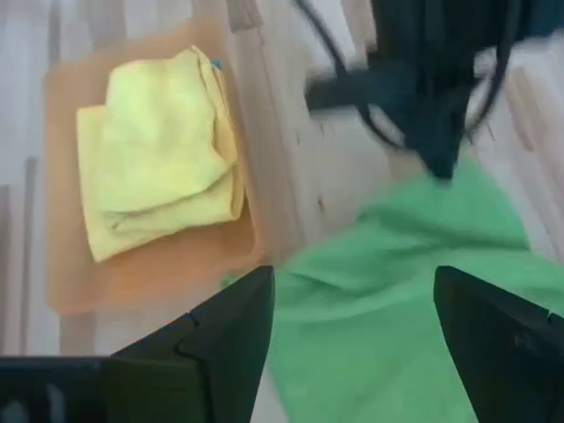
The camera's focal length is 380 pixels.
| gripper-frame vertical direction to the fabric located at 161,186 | Down. |
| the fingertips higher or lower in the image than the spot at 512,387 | Higher. |
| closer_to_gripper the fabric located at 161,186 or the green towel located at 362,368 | The green towel. |
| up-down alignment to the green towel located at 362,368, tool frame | Down by 6.9 inches. |
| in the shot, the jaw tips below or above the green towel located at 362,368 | Above. |
